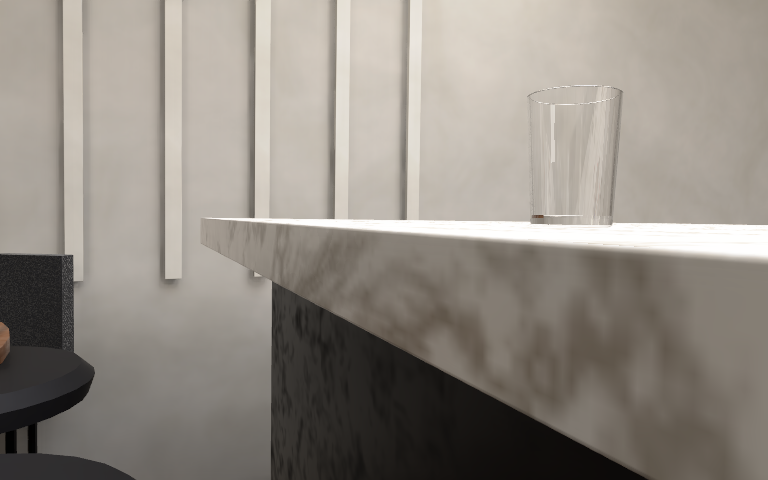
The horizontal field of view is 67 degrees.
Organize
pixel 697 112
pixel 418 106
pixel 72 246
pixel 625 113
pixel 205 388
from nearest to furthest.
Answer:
pixel 72 246, pixel 205 388, pixel 418 106, pixel 625 113, pixel 697 112

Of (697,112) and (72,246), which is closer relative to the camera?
(72,246)

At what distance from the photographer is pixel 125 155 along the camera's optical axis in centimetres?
182.2

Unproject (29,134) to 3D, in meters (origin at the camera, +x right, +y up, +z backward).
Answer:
(-1.058, 0.315, -1.720)

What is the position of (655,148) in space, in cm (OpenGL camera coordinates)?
(126.2, 42.5, -267.7)

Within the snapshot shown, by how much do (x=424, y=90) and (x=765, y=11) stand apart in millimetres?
2006

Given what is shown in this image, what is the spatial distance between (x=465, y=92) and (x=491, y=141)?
0.223 m

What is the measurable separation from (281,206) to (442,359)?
1.859 m

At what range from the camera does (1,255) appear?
1.578m

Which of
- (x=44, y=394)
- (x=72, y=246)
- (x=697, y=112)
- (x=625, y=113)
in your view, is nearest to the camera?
(x=44, y=394)

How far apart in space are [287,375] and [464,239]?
0.751m

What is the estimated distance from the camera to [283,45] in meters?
1.998

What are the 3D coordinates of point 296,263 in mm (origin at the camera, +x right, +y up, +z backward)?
(-61, -16, -404)

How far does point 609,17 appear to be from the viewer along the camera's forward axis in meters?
2.542

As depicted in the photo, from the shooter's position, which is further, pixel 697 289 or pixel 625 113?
pixel 625 113

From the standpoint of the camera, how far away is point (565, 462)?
0.302 meters

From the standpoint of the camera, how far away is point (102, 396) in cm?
182.5

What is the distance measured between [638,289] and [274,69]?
2.007 meters

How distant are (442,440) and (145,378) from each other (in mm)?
1688

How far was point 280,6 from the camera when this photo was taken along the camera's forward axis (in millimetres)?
1989

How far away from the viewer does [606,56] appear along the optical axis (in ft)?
8.347

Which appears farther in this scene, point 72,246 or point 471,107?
point 471,107

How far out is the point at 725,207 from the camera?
2.872 metres
